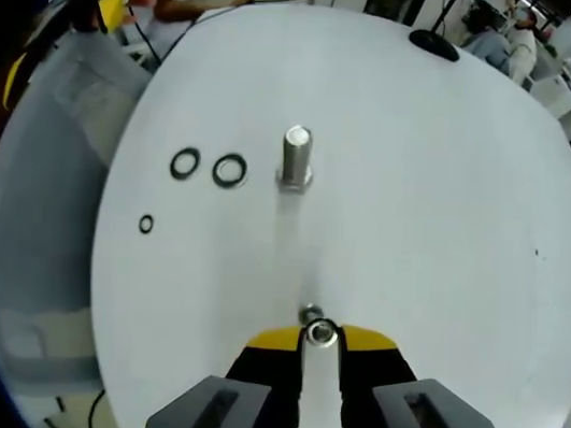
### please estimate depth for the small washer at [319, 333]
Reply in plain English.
About 0.110 meters.

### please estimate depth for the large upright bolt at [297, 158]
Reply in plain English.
About 0.152 meters.

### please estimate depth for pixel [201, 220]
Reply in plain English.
About 0.191 meters.

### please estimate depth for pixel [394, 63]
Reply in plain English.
About 0.259 meters.

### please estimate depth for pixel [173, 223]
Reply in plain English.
About 0.191 meters.

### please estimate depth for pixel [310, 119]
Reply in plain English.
About 0.221 meters.

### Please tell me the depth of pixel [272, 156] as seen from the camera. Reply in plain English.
The depth is 0.208 meters.

